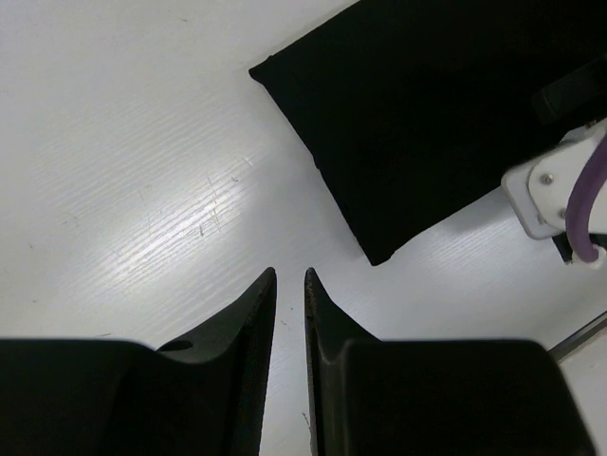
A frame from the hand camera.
Q: Estimate the distance from the camera to the spot at pixel (248, 243). Give it in m.
A: 0.30
Q: Which is further into the scene, the spot at pixel (345, 224) or the spot at pixel (79, 369)?
A: spot at pixel (345, 224)
Q: Estimate how far from the lens the spot at pixel (515, 421) is. Give it in m.
A: 0.03
Q: depth from camera for the spot at pixel (444, 156)
Give it in m.
A: 0.31
